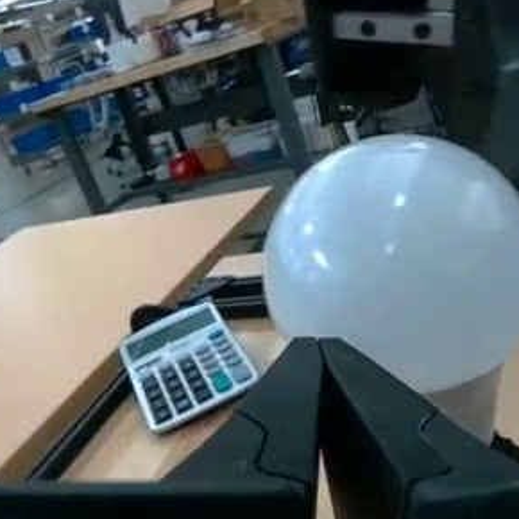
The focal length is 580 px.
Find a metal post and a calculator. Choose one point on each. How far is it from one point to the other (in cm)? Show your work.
Metal post: pixel (280, 92), depth ≈ 266.9 cm
Calculator: pixel (192, 371), depth ≈ 61.3 cm
Gap in the image plane ≈ 90.3 cm
Depth gap = 266.9 - 61.3 = 205.6 cm
Straight-line distance = √(gap in the image plane² + depth gap²) = √(90.3² + 205.6²) = 224.6 cm
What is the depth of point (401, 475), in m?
0.061
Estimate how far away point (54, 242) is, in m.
1.342
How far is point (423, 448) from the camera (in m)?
0.064
